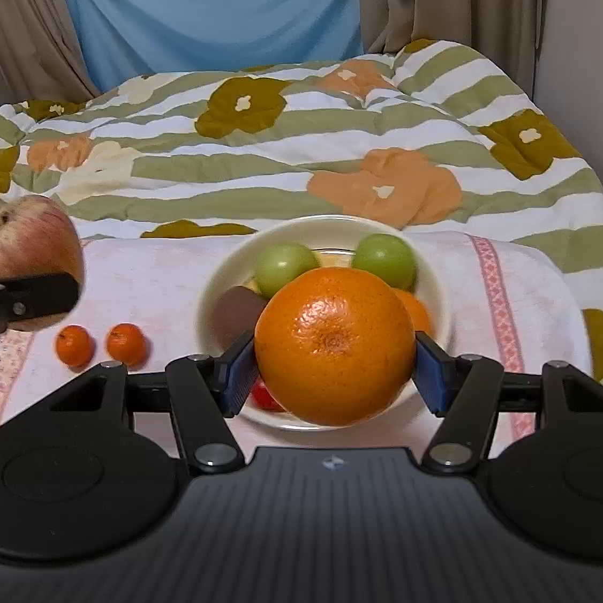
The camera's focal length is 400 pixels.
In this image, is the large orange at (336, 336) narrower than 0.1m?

Yes.

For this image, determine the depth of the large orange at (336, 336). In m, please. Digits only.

0.111

